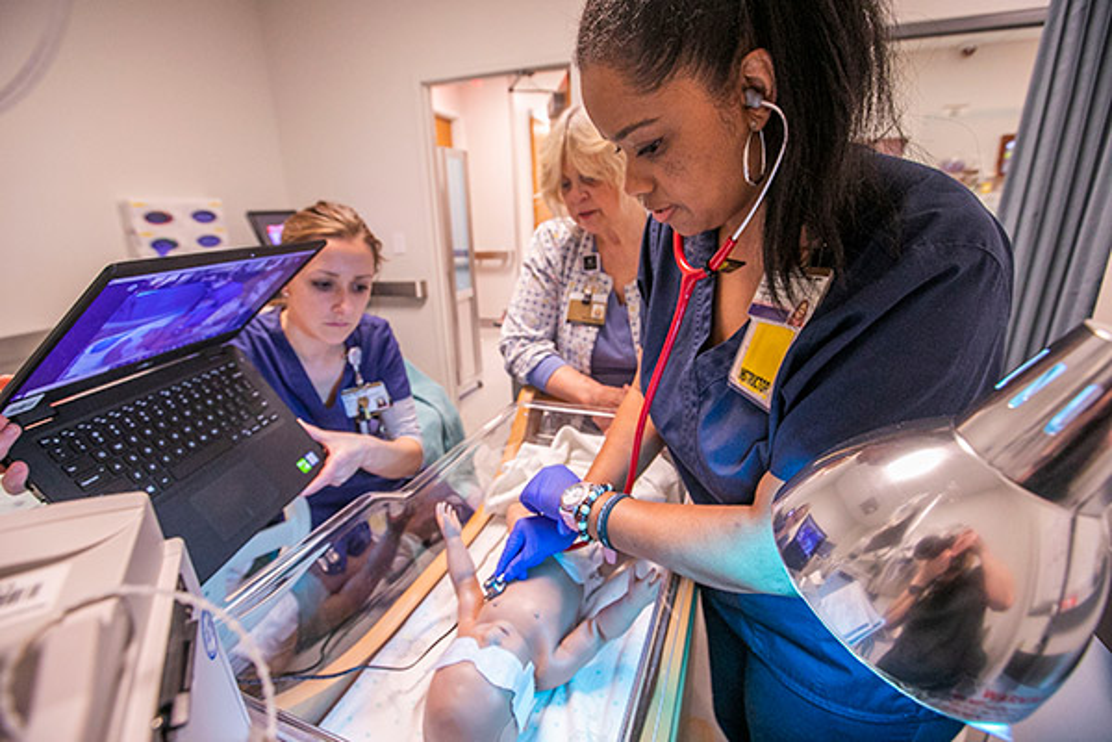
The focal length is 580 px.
the stethoscope near x=695, y=279 depth estimate: 606 mm
the blue sleeve near x=894, y=351 camera distance: 443 mm
camera proximity the blue latex glove near x=530, y=546 vs the yellow id badge near x=760, y=360: the yellow id badge
